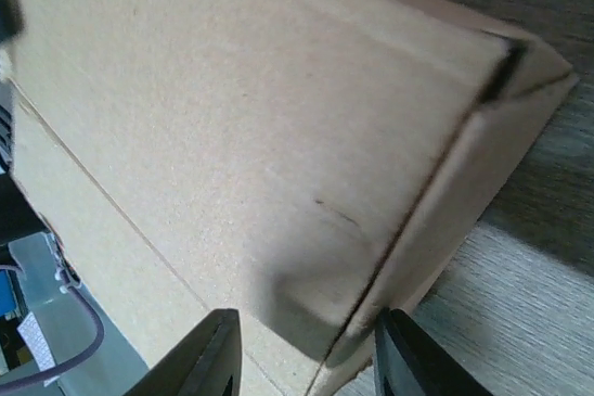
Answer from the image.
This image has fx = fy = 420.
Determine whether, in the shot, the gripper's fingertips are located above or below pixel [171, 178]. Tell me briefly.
In the shot, the gripper's fingertips are below pixel [171, 178].
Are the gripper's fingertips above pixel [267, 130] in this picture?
No.
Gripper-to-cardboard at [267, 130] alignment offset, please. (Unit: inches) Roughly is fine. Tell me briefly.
Just 0 inches to the left and 2 inches up.
